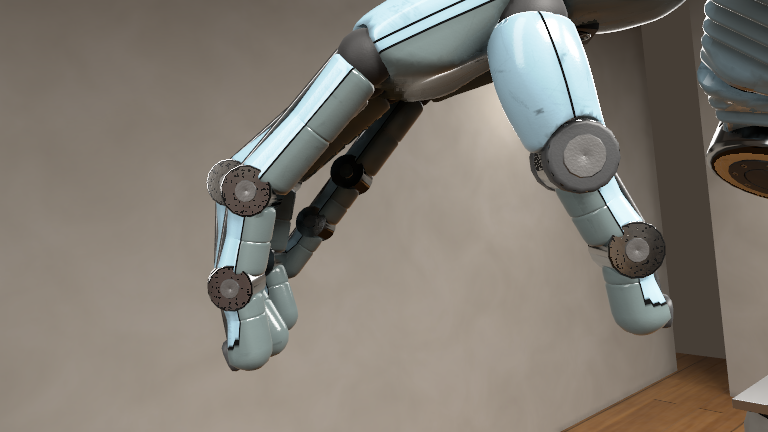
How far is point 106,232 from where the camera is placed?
1.966m

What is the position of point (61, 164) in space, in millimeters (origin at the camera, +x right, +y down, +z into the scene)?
(-1072, -171, 1897)

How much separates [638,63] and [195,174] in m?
3.421

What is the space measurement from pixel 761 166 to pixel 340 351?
7.344 feet

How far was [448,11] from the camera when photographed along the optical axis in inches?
6.89

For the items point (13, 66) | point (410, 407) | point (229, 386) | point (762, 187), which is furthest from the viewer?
point (410, 407)

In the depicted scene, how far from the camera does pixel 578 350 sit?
3.539m

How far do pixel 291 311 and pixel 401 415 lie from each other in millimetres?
2614

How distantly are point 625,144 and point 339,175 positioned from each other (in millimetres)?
4171

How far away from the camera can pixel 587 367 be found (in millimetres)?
3584

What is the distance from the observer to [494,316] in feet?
10.184

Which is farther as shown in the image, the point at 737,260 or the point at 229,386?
the point at 737,260

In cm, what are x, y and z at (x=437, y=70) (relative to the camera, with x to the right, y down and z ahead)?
(1.7, -4.6, 18.1)

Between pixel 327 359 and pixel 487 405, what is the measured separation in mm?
1050

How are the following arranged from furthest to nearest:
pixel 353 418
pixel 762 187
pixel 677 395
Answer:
pixel 677 395
pixel 353 418
pixel 762 187

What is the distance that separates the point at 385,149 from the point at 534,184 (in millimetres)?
3263

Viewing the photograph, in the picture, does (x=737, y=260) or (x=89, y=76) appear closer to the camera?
(x=89, y=76)

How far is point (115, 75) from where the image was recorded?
201.5 centimetres

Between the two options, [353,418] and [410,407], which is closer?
[353,418]

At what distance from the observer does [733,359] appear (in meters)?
3.610

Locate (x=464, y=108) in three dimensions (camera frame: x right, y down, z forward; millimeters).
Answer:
(432, -577, 3063)

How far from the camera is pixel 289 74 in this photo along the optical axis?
95.86 inches

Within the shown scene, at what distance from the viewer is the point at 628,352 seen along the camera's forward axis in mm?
3874
